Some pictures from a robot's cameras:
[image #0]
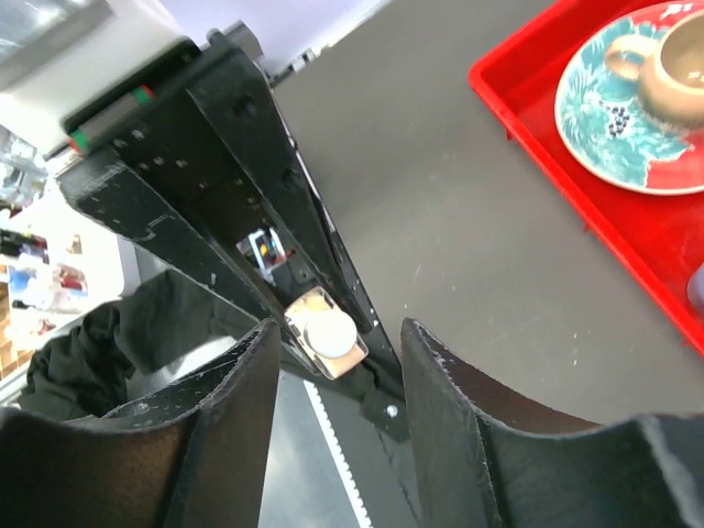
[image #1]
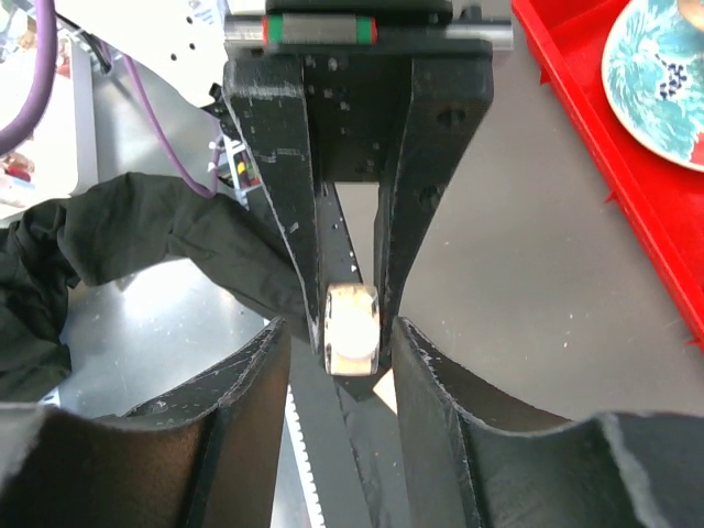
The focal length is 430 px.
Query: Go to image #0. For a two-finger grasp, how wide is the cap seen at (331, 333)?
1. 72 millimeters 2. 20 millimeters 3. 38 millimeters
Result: 2. 20 millimeters
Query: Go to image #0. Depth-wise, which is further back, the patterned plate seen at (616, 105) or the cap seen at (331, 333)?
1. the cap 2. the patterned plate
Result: 2. the patterned plate
